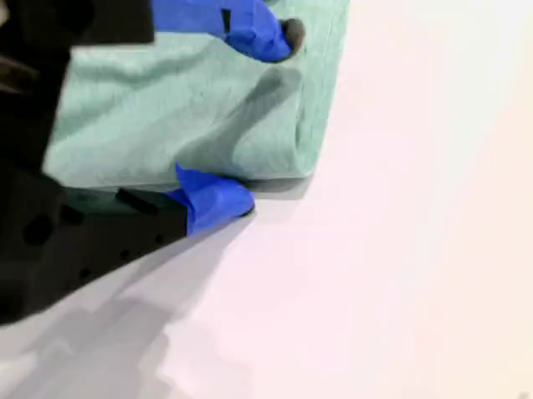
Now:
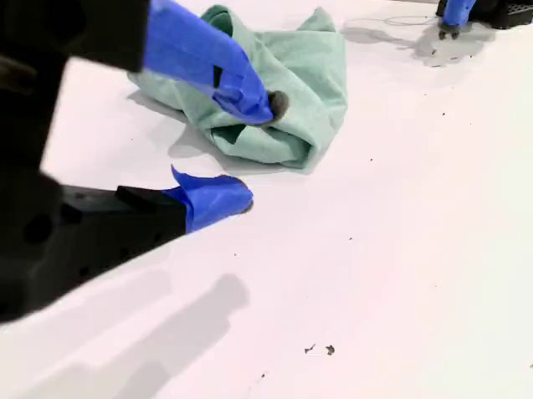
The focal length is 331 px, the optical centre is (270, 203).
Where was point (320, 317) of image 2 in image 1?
out of view
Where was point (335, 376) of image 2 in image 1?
out of view
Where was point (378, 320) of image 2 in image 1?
out of view
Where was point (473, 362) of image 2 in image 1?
out of view
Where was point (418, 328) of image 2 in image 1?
out of view
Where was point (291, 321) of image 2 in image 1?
out of view
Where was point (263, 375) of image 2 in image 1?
out of view
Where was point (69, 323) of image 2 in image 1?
out of view
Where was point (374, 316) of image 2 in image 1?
out of view
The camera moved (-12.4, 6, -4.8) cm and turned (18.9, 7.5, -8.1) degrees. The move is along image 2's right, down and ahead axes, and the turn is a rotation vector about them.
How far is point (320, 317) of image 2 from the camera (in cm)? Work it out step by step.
Match in image 1: out of view, so can't triangulate
Depth ≈ 11.0 cm
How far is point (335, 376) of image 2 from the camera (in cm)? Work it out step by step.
Match in image 1: out of view, so can't triangulate
Depth ≈ 9.7 cm
